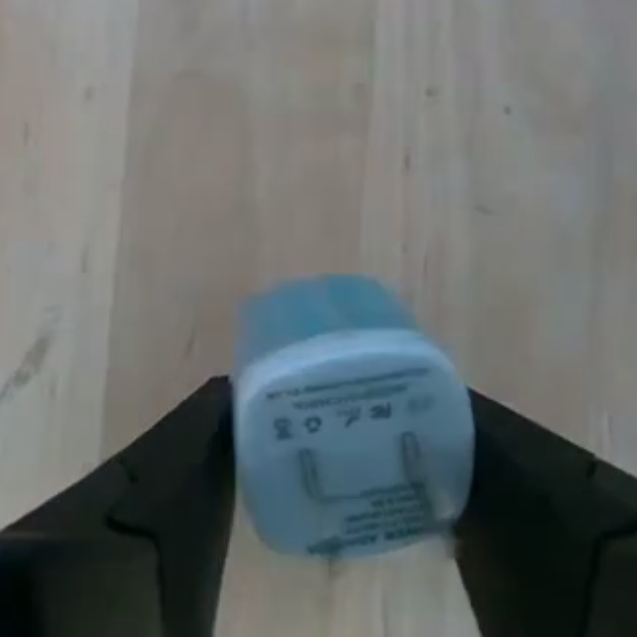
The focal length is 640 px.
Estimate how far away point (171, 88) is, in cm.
12.4
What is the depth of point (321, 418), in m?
0.078
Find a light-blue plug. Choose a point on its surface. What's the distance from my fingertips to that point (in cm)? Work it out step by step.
Where the fingertips would meet: at (330, 400), depth ≈ 11.0 cm
Light-blue plug: at (353, 416), depth ≈ 7.8 cm
Ahead = object depth - fingertip depth = 7.8 - 11.0 = -3.2 cm
Right of the fingertips ≈ 0.0 cm
Down from the fingertips ≈ -0.3 cm
Total distance = sqrt(ahead^2 + right^2 + down^2) = sqrt((-3.2)^2 + 0.0^2 + (-0.3)^2) = 3.2 cm
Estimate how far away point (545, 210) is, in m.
0.122
